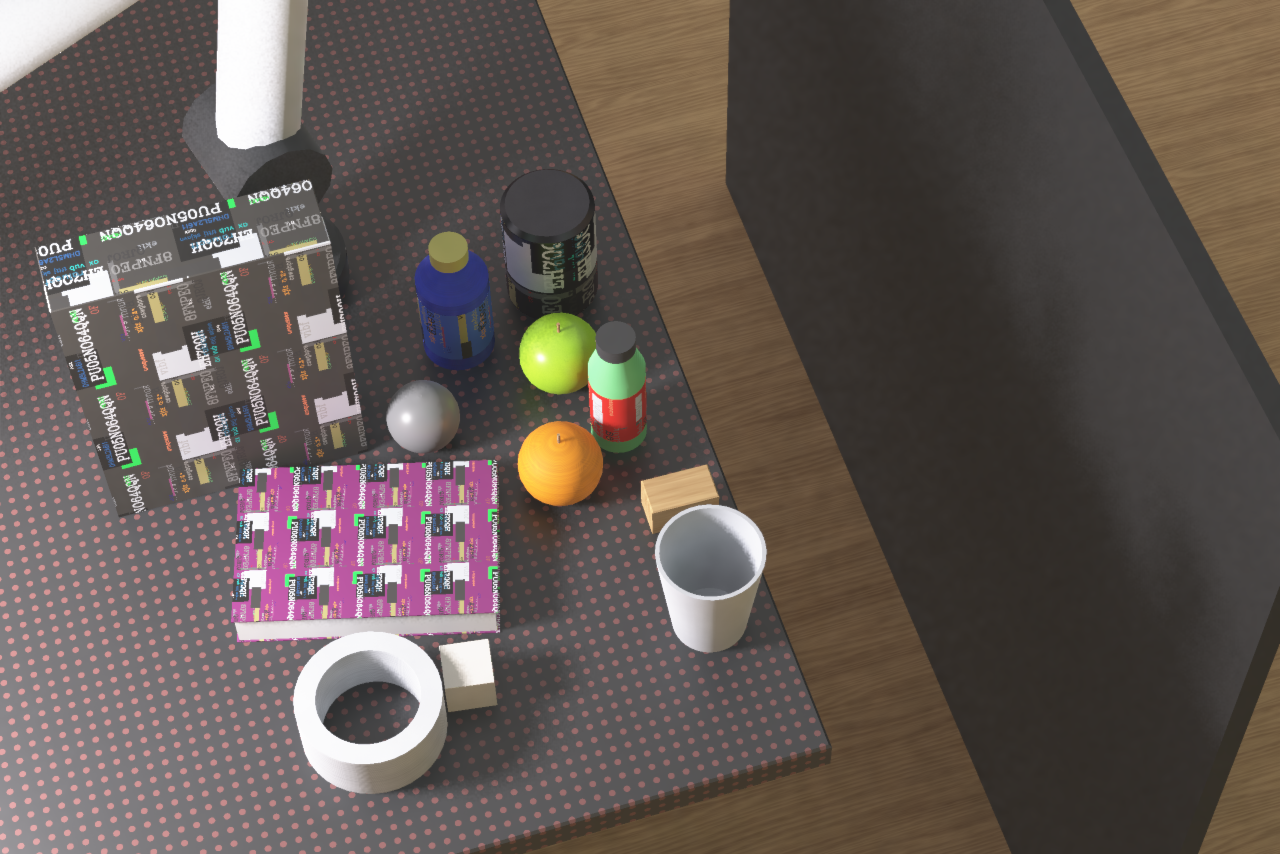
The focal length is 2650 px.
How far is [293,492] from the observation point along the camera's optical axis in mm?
2013

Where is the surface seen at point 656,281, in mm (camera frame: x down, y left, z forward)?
(-180, -20, 3285)

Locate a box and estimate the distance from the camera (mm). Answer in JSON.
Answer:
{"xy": [206, 345], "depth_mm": 1898}

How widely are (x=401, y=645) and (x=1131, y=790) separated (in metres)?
0.787

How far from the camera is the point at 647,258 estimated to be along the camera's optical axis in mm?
3305

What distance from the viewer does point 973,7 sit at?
2239 millimetres

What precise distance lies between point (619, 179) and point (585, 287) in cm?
127.7

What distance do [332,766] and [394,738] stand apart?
0.161 ft

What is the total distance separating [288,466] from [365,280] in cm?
19.2

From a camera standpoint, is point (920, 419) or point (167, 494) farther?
point (920, 419)

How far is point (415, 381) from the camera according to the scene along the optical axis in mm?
2047

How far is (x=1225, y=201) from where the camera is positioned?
3343mm

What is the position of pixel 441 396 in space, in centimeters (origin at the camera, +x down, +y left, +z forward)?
(-2.3, 15.2, 203.5)

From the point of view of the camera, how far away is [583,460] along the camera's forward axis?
1999mm

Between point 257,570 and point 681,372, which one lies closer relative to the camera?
point 257,570

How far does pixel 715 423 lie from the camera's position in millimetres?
3168

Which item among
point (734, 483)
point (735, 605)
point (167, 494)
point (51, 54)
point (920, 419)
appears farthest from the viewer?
point (734, 483)

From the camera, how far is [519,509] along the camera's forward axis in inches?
80.25
